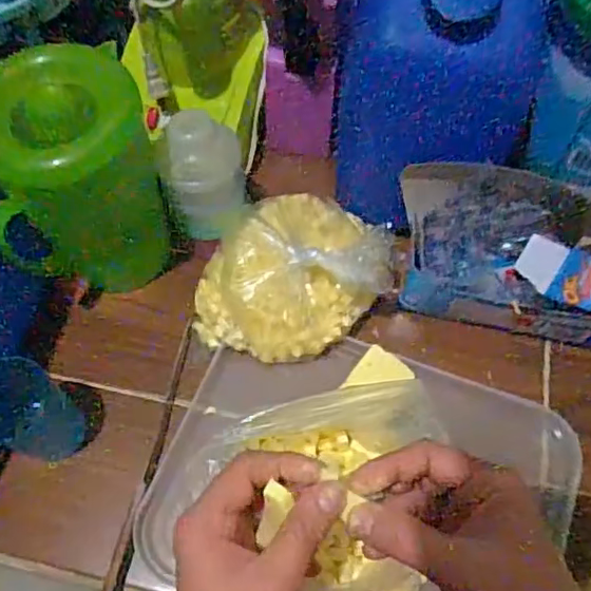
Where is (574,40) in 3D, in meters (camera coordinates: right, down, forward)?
(0.204, -0.186, 0.447)

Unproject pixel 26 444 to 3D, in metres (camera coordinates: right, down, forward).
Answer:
(-0.225, 0.125, 0.482)

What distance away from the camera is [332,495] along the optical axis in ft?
0.960

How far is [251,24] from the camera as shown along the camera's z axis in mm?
565

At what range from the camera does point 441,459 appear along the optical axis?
0.983 feet

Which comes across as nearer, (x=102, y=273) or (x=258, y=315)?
(x=258, y=315)

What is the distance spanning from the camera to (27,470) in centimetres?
47.9

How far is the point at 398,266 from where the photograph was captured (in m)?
0.547

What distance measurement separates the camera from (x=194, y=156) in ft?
1.604

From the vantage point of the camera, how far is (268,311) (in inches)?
19.57

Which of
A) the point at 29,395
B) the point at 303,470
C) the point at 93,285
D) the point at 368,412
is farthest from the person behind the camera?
the point at 93,285

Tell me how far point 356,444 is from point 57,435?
0.252 meters

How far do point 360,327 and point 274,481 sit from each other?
0.885 ft

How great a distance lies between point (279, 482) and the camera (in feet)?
0.980

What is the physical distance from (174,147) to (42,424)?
257mm

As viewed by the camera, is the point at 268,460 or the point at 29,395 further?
the point at 29,395

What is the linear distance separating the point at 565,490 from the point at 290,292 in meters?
0.273

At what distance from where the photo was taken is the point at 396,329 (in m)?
0.552

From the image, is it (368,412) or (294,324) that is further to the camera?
(294,324)

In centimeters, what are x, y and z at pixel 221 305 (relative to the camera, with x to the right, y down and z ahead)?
(-6.5, 0.9, 51.4)

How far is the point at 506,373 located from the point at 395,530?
285 mm

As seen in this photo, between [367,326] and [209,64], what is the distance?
11.71 inches

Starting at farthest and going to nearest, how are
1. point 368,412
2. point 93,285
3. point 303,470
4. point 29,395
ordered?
point 93,285 > point 29,395 > point 368,412 > point 303,470
